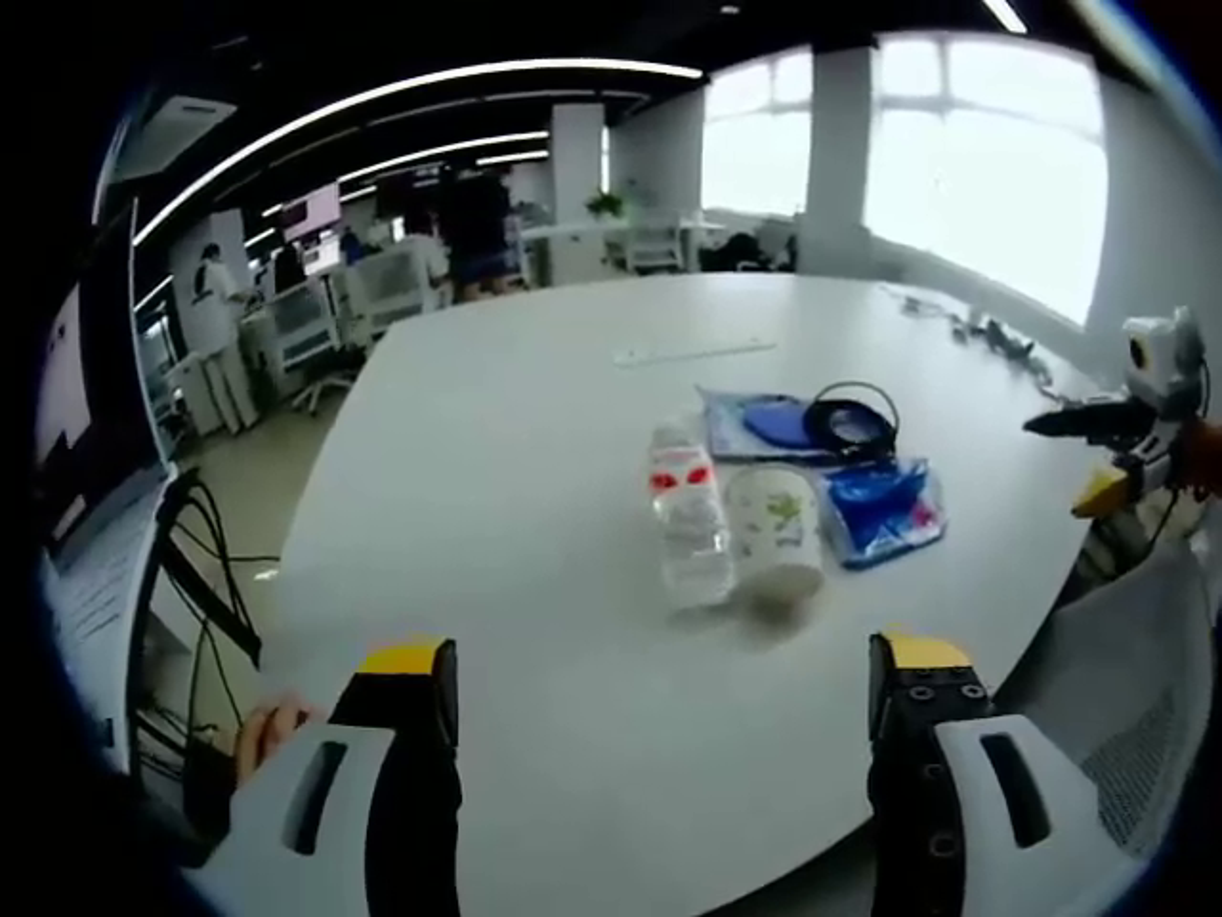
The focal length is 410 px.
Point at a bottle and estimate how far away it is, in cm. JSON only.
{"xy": [697, 562], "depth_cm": 26.1}
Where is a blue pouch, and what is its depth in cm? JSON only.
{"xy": [884, 511], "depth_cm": 31.6}
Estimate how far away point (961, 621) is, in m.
0.23
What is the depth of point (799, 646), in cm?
23.7
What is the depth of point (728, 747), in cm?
18.7
